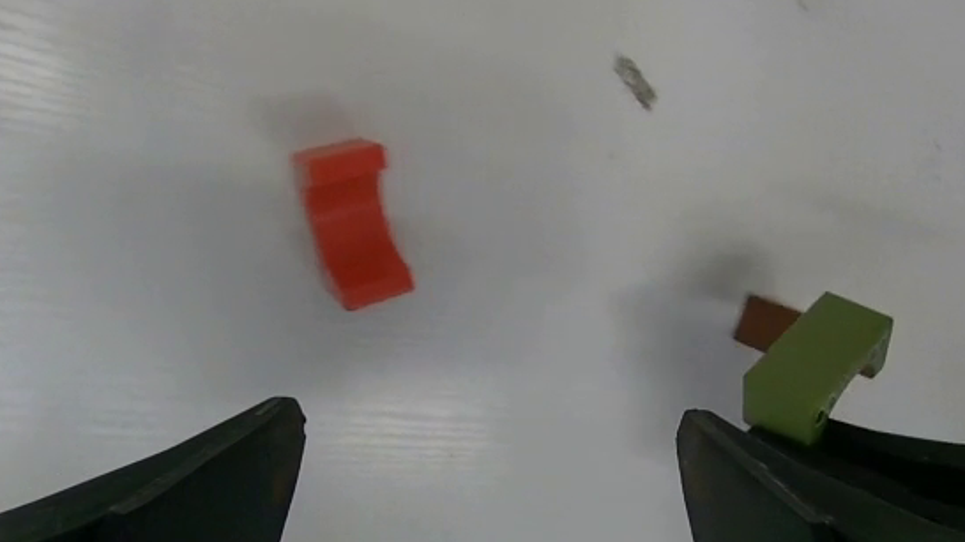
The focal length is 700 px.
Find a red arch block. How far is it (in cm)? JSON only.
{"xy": [340, 175], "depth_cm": 25.2}
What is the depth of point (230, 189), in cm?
26.2
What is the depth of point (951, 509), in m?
0.220
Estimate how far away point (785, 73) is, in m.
0.378
